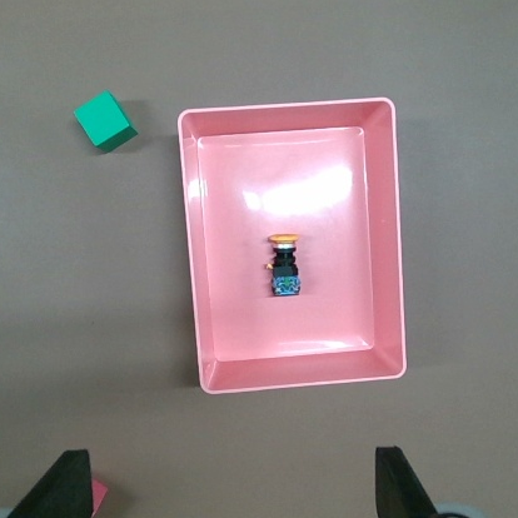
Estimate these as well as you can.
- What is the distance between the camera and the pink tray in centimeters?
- About 63.1 centimeters
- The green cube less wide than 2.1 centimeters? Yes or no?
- No
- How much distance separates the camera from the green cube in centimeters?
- About 57.2 centimeters
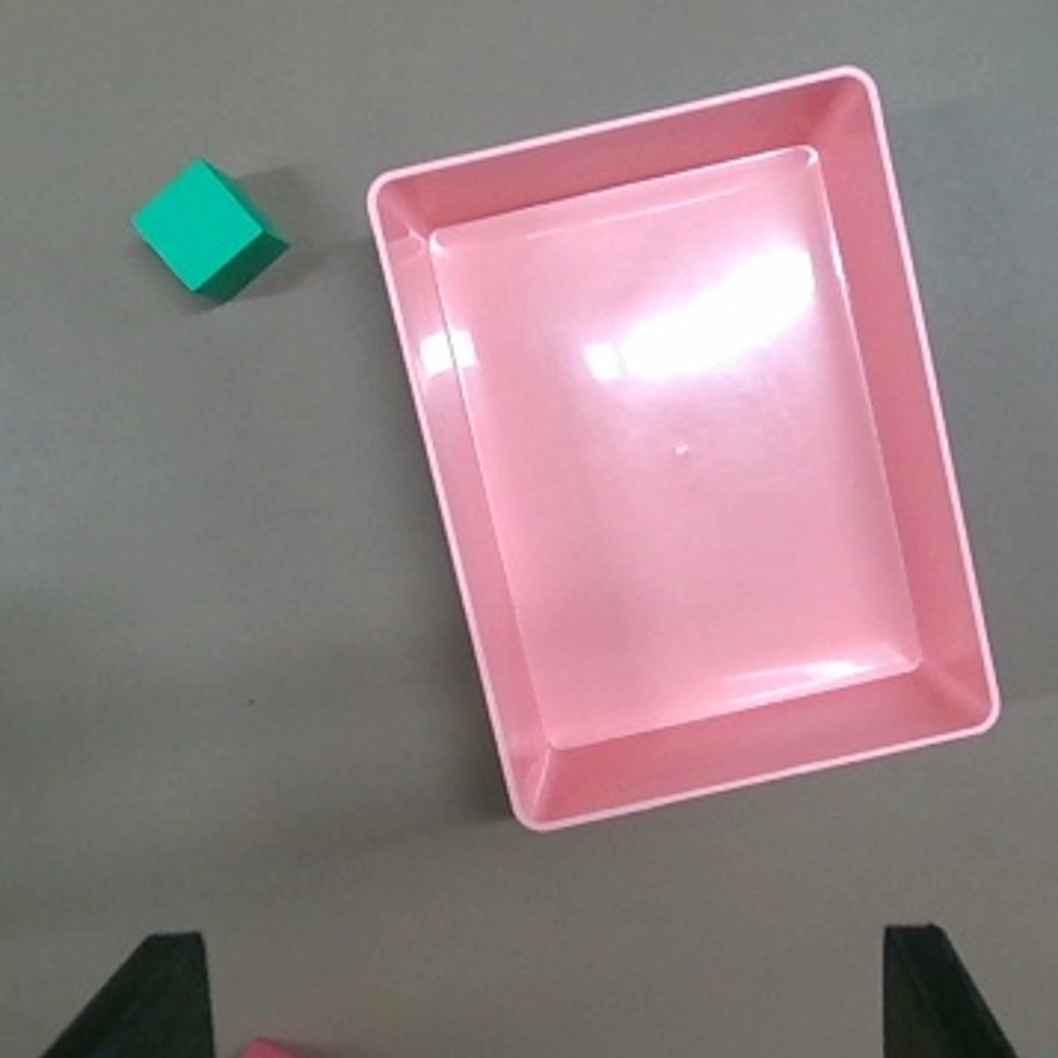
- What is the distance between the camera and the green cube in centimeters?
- About 57.8 centimeters
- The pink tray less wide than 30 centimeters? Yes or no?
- Yes
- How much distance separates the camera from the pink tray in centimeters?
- About 62.7 centimeters
